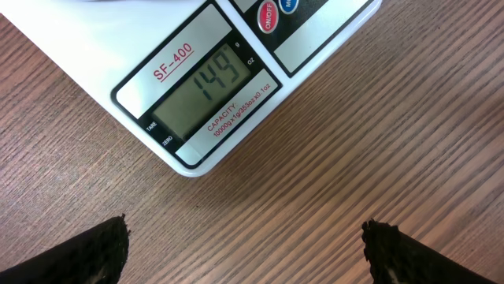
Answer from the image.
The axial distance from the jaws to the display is 0.056m.
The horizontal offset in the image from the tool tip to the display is 0.026m left.
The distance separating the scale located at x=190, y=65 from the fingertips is 0.083m.
